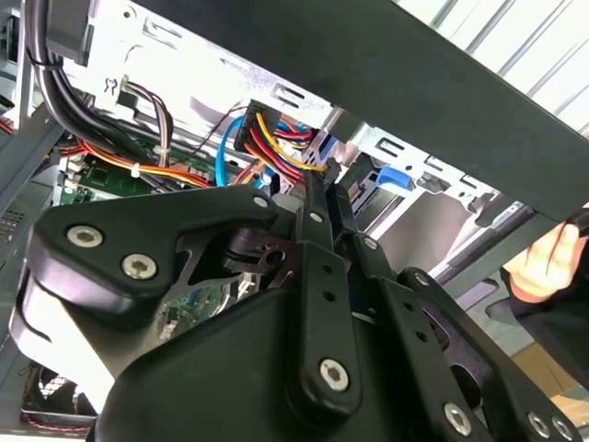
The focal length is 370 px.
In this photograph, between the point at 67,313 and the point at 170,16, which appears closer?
the point at 67,313

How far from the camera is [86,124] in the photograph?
0.188m

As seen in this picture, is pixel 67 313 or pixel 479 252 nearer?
pixel 67 313

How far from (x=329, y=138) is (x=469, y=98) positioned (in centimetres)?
8.8

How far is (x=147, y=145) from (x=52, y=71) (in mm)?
169

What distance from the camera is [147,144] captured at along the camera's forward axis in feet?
1.033

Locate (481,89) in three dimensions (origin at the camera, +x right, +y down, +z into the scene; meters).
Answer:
(0.067, -0.046, 0.129)

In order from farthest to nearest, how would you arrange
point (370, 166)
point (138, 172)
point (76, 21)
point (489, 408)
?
point (138, 172) > point (370, 166) > point (76, 21) > point (489, 408)

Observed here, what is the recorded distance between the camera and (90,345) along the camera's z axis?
6.5 centimetres

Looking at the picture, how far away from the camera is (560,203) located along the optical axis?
17.0 cm

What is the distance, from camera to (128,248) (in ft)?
0.238

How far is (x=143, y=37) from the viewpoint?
0.113 metres

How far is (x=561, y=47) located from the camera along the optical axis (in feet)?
0.975

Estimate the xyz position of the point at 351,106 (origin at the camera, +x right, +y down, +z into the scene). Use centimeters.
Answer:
(2.0, -4.0, 13.0)

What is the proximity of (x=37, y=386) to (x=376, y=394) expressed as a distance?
1.280 feet

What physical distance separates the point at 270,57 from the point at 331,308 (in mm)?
81

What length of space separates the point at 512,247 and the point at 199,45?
17.6cm

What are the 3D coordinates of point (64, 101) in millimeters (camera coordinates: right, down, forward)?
(-105, -54, 165)

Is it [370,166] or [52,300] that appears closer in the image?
[52,300]

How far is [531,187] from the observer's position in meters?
0.162

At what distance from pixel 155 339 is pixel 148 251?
1.8cm

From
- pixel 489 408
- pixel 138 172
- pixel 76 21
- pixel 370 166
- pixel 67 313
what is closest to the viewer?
pixel 67 313

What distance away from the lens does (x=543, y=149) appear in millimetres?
149
